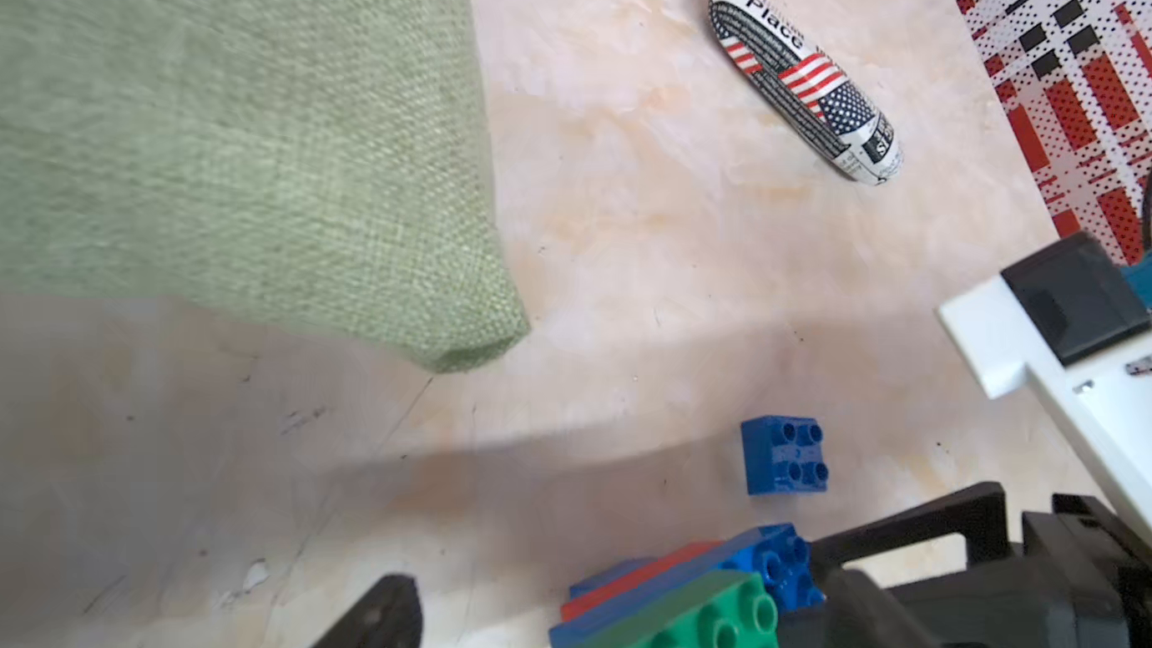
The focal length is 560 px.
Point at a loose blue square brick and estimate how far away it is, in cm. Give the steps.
Location: (785, 456)
Endpoints: (744, 457), (822, 453)
Apparent span = √((822 − 744)² + (457 − 453)²) = 78 px
Physical span ≈ 3.6 cm
Depth = focal length × physical span ÷ apparent span = 560 × 3.6 ÷ 78 = 25.8 cm
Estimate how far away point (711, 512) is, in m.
0.247
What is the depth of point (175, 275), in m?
0.106
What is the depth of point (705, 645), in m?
0.127
